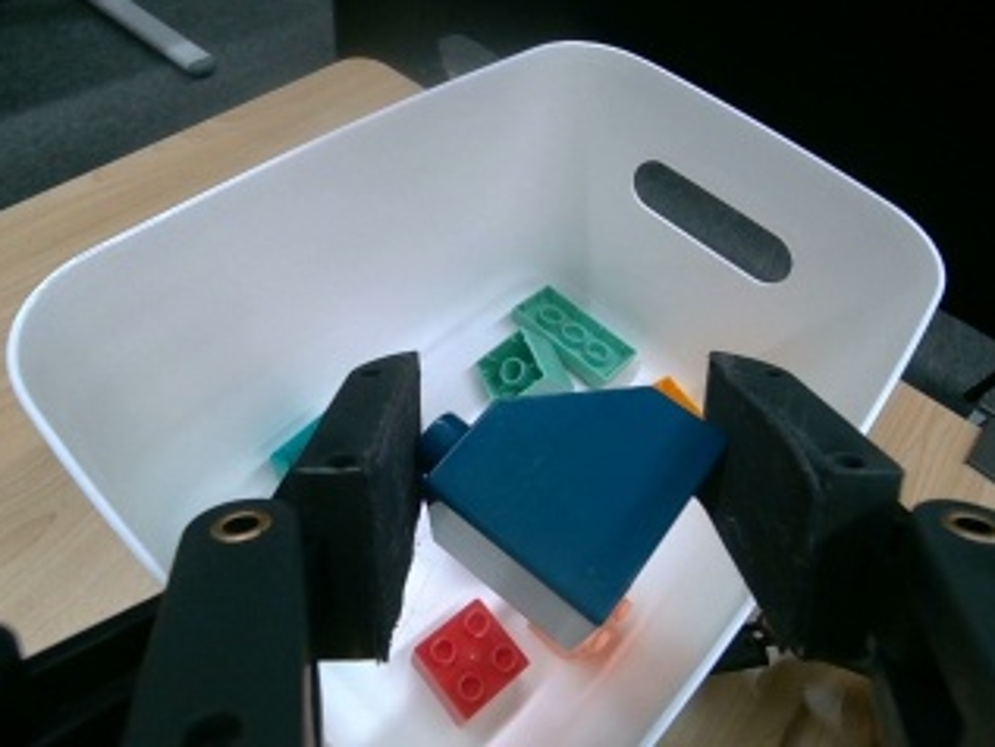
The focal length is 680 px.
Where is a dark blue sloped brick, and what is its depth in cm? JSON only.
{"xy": [569, 494], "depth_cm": 8.8}
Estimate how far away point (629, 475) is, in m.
0.090
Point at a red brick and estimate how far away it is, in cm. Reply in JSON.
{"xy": [469, 657], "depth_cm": 25.1}
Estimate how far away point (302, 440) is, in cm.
29.0
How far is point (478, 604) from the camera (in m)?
0.259
